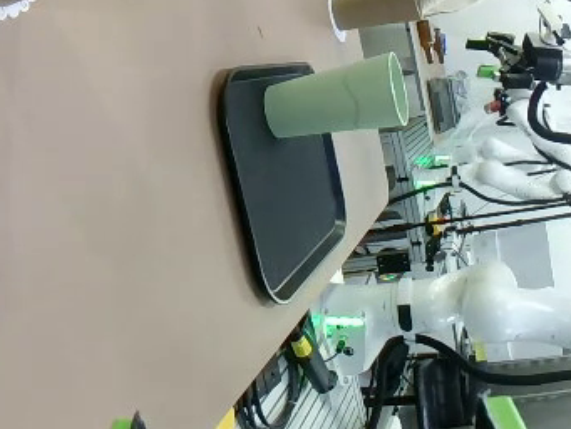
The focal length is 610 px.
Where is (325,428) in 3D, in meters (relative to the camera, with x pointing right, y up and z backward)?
(0.075, -0.417, -1.134)

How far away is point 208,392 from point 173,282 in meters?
0.106

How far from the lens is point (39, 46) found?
1.210 feet

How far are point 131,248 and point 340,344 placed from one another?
784mm

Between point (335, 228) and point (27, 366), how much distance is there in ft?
1.981

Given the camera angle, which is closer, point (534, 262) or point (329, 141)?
point (329, 141)

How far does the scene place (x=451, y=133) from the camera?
2.728 m

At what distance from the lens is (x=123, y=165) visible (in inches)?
17.61

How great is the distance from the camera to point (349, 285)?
1.205 meters

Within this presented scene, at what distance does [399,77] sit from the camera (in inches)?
26.34

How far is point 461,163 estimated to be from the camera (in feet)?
9.211

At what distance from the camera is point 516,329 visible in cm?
105.4

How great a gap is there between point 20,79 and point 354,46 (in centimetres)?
93.1

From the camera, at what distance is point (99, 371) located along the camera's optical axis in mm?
390

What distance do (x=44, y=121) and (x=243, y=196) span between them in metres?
0.266

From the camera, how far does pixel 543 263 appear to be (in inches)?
101.82

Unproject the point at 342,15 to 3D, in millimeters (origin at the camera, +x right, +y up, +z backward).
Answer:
(102, 366, -1076)

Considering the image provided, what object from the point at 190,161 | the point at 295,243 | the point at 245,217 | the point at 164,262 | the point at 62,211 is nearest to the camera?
the point at 62,211

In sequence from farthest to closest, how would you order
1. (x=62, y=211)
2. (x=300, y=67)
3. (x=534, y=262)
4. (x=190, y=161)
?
(x=534, y=262), (x=300, y=67), (x=190, y=161), (x=62, y=211)

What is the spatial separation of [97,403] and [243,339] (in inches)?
8.87

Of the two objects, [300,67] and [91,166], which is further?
[300,67]

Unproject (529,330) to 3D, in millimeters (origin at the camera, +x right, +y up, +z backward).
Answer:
(452, -218, -1050)
